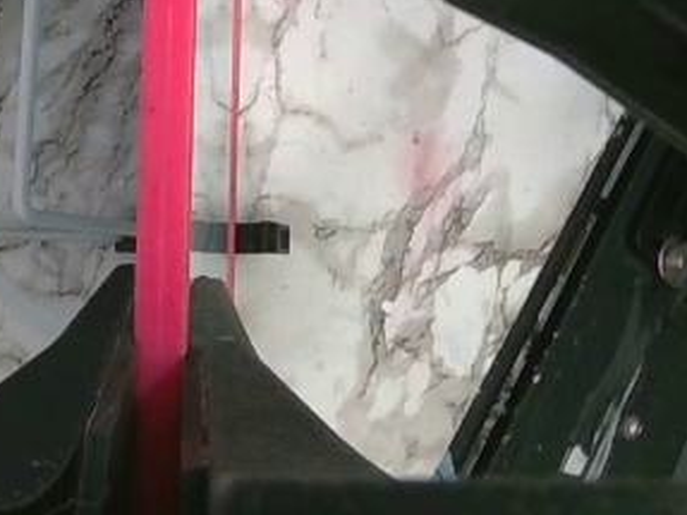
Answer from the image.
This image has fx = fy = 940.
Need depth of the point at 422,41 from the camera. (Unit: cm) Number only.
46.6

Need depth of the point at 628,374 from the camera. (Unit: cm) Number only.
55.8

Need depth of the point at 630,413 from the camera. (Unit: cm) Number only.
55.8

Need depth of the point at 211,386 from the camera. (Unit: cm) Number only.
9.9

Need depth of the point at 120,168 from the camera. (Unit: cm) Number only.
37.5

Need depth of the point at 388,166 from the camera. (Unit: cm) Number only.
45.7

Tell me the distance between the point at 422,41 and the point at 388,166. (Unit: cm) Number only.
6.5

